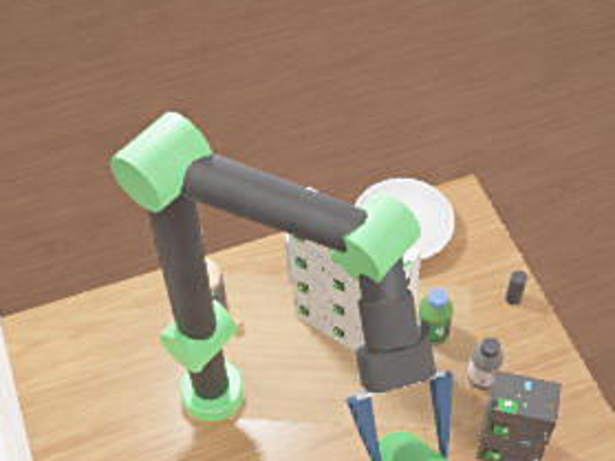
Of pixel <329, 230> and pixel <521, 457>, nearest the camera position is pixel <329, 230>.
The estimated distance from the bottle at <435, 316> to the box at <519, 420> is 0.25 m.
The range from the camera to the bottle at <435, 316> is 1.57 m.
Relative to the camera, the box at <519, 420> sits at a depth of 1.37 m.
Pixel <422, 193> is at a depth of 1.79 m.
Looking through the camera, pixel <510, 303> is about 1.67 m away.
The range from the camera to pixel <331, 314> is 1.59 m.
